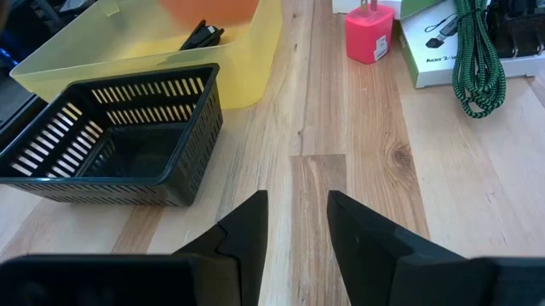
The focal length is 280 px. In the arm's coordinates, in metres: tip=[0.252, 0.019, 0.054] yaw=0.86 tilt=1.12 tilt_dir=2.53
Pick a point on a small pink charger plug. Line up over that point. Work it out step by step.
Small pink charger plug: at (370, 31)
Going straight down, the gripper lands at: (316, 265)
Offset right in the image: about 0.069 m
Offset up in the image: about 0.174 m
Image right, in the arm's axes = (cos(yaw), sin(yaw)) = (cos(0.86), sin(0.86)) = (0.652, 0.758)
Image up, in the arm's axes = (-sin(yaw), cos(yaw)) = (-0.758, 0.652)
Move = offset right * image right + offset up * image up = 0.069 * (0.652, 0.758) + 0.174 * (-0.758, 0.652) = (-0.087, 0.166) m
Goal = tip + move = (0.252, 0.019) + (-0.087, 0.166) = (0.165, 0.185) m
Length of the move = sqrt((-0.087)^2 + 0.166^2) = 0.187 m
Lined up before the move (within 0.02 m)? 0.187 >= 0.02, so no
